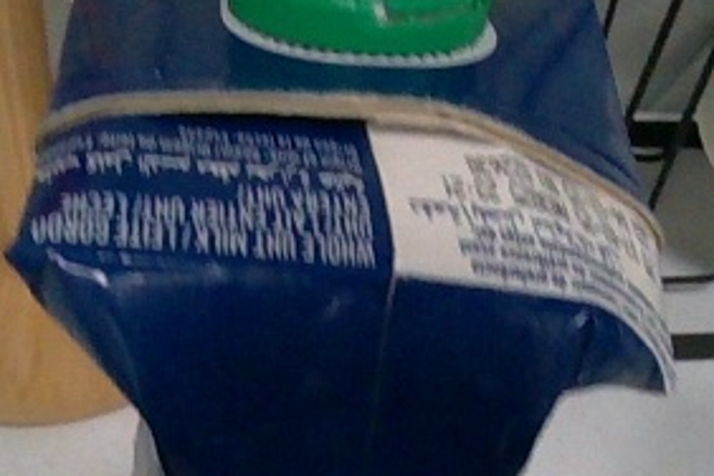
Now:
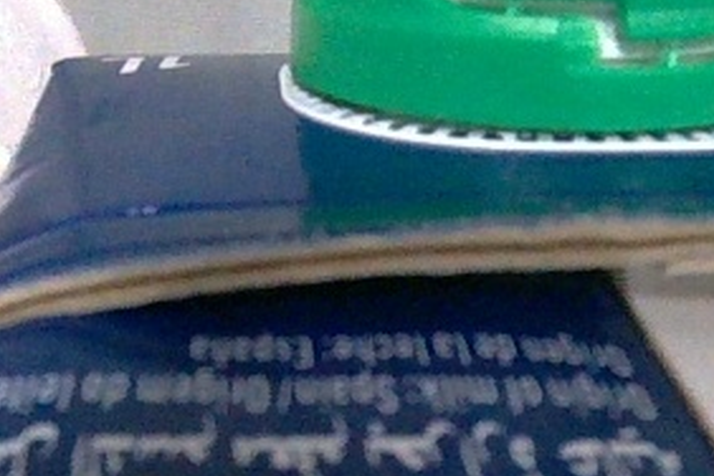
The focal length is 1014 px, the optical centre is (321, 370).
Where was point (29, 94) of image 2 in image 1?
out of view
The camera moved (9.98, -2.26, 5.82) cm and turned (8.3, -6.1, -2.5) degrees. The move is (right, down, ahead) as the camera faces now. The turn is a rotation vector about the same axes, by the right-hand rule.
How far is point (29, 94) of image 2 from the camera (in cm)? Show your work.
Match in image 1: out of view, so can't triangulate
Depth: about 20.7 cm
